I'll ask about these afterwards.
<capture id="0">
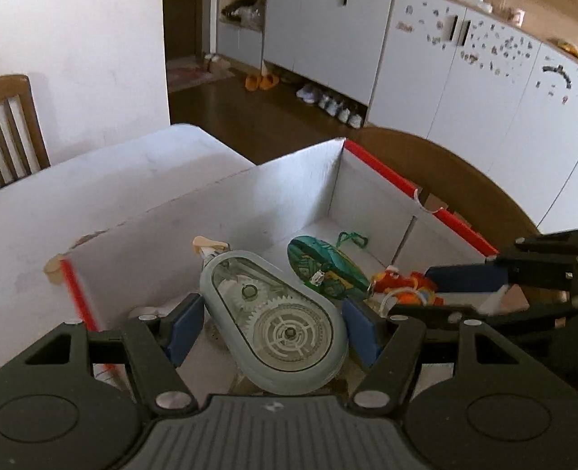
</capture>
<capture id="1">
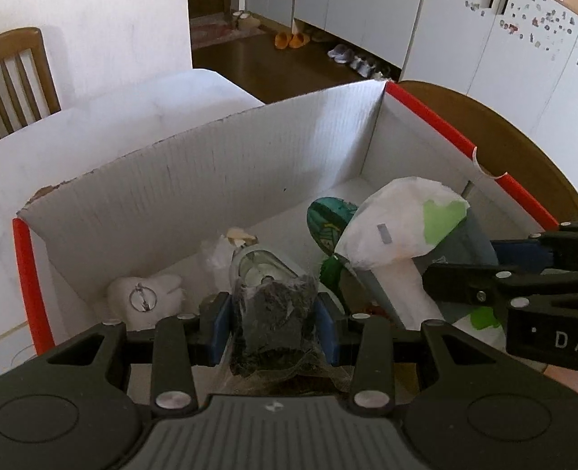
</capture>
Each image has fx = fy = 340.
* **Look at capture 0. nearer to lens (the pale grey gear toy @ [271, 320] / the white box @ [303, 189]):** the pale grey gear toy
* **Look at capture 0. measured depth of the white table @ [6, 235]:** 316 mm
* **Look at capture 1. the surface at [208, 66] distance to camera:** 1945 mm
